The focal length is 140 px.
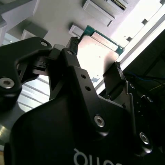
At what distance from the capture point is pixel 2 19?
0.417 ft

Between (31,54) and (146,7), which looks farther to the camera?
(146,7)

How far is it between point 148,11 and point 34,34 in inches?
7.90

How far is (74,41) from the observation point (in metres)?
0.138

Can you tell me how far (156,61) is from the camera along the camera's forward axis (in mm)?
1163

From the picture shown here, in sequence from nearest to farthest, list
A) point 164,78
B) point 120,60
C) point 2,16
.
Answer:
point 2,16 < point 120,60 < point 164,78

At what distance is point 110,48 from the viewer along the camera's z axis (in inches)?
5.57

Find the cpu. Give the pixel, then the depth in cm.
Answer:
[102, 46], 13.9 cm

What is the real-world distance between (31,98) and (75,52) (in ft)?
1.007

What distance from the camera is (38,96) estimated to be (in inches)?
14.98

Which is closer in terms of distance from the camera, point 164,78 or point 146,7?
point 146,7

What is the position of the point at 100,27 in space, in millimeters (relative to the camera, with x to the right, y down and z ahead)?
(34, -100, 249)

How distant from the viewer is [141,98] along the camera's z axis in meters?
0.124

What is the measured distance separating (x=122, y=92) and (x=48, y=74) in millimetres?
66

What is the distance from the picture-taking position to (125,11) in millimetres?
209

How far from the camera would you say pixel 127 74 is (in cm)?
127.7

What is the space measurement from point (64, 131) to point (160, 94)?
5.183ft

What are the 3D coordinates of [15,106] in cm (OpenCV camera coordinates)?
(-3.3, 1.2, 6.8)
